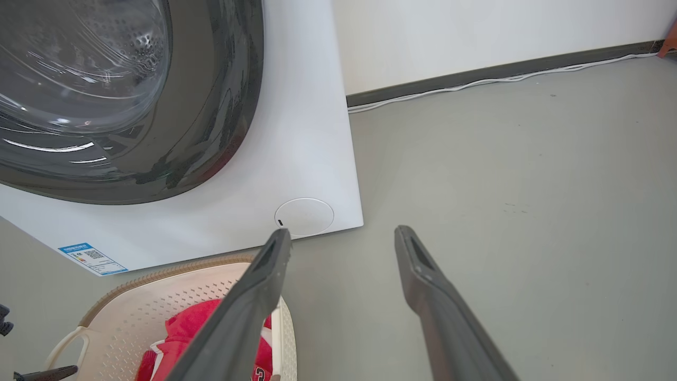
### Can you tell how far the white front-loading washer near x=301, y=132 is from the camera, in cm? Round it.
34

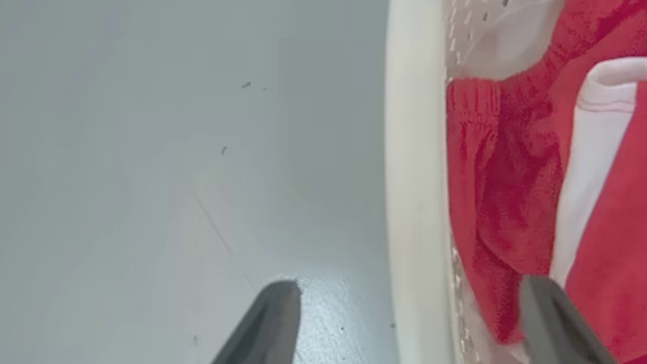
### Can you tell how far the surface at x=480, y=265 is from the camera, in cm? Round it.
21

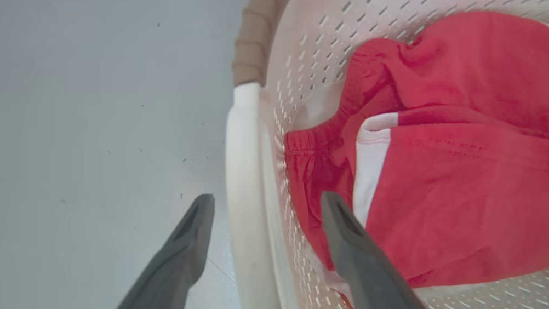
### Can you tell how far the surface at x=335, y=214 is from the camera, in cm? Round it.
9

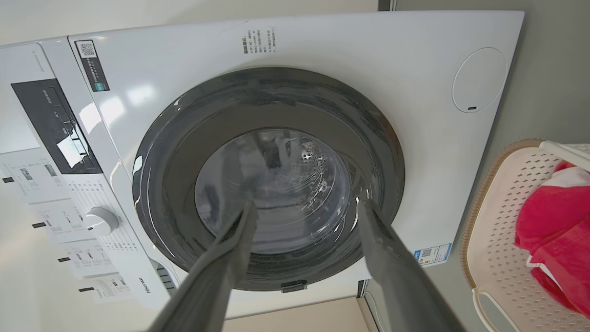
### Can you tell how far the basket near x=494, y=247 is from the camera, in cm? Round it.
41

